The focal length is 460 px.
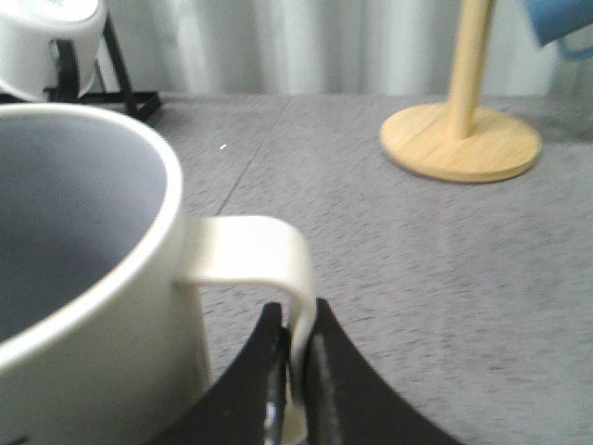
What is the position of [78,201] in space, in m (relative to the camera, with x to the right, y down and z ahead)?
(-0.053, -0.002, 0.112)

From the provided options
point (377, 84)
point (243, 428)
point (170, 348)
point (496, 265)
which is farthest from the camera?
point (377, 84)

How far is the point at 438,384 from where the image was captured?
0.686 feet

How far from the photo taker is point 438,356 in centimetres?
22.2

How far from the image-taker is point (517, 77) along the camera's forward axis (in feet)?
1.656

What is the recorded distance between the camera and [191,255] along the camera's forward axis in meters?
0.086

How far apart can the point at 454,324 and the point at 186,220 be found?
0.608 feet

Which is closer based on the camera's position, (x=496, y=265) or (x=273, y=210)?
(x=496, y=265)

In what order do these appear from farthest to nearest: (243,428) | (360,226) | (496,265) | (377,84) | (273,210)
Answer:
(377,84), (273,210), (360,226), (496,265), (243,428)

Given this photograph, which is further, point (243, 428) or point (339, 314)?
point (339, 314)

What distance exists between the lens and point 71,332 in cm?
6.1

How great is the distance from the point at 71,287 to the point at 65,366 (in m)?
0.070

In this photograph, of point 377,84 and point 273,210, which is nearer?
point 273,210

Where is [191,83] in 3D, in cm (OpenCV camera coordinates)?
(-13.1, -16.3, 58.5)

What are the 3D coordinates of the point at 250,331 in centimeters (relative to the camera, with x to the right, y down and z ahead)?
(-2.3, 6.3, 24.2)

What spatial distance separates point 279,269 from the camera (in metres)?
0.085

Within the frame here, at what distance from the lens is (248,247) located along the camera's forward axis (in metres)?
0.089

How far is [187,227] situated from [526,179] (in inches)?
12.81

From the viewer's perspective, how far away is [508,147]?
1.204 ft

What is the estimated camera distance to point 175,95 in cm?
56.2

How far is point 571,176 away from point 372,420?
0.349 meters

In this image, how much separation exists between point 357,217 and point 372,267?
54mm
